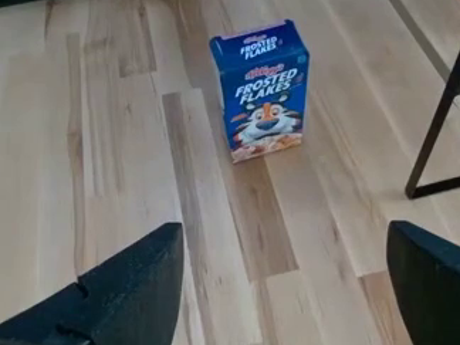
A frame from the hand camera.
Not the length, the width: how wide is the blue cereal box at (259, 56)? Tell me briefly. Side to side, the width of the blue cereal box at (259, 56) is about 7cm.
